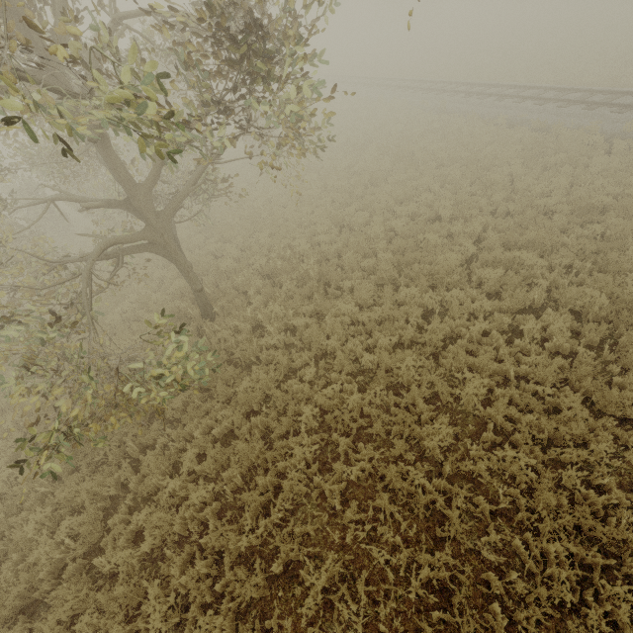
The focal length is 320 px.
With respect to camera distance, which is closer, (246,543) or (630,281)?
(246,543)

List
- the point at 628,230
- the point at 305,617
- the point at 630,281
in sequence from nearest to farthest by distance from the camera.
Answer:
the point at 305,617 → the point at 630,281 → the point at 628,230

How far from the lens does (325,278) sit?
1013 centimetres

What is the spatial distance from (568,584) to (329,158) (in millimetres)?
17936

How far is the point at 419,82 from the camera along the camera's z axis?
24469mm

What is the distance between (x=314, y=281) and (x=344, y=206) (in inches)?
199

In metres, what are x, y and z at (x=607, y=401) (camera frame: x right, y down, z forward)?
(5.34, 1.55, 5.80)

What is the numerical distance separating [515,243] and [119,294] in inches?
539

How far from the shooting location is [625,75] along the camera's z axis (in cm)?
1748

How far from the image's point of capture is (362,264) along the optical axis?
33.1 feet

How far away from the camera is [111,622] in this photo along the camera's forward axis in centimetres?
500

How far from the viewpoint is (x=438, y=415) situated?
6523 mm

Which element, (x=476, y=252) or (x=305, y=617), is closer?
(x=305, y=617)

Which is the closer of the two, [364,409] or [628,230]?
[364,409]

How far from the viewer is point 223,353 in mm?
8648

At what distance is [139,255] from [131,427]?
8976 mm

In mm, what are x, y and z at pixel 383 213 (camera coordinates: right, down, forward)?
(2749, -4256, 13031)

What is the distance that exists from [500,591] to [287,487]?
11.6 ft

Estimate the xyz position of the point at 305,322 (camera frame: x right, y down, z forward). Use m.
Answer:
(-0.32, 0.18, 9.03)

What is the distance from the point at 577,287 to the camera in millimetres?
8242

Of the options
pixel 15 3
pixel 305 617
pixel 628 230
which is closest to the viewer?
pixel 305 617

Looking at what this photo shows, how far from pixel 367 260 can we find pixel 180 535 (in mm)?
8300

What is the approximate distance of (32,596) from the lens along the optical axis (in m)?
5.73
